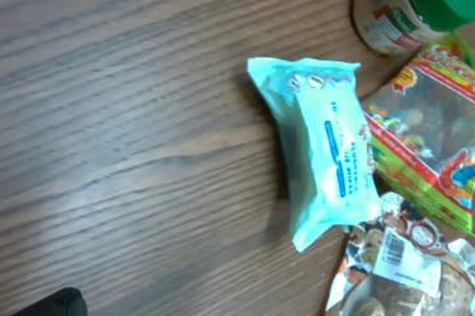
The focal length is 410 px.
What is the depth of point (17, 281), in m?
0.204
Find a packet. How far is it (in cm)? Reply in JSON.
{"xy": [305, 86], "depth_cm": 25.9}
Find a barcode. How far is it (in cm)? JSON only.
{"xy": [392, 242], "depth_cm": 31.0}
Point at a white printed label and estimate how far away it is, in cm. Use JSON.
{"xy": [406, 266], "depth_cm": 30.1}
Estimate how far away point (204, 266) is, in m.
0.255
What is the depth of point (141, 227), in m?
0.238
